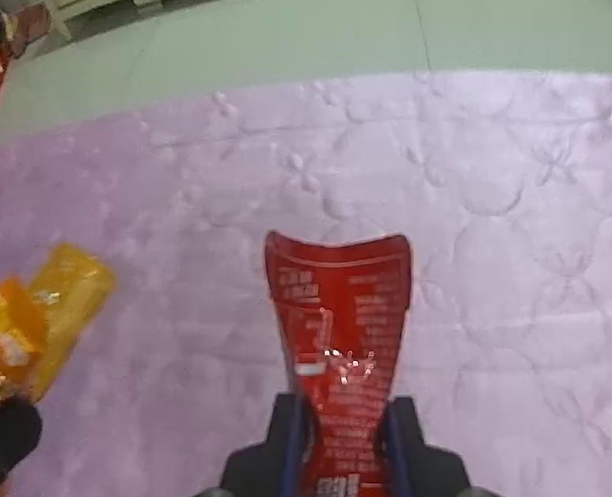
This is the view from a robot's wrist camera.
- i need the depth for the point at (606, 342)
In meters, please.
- 0.198 meters
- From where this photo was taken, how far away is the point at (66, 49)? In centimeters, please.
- 145.3 centimeters
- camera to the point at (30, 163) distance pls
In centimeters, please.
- 37.4 centimeters
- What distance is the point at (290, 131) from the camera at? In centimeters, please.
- 31.6 centimeters
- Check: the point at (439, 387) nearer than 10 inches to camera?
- yes
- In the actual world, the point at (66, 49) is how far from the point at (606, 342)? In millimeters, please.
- 1766 millimeters
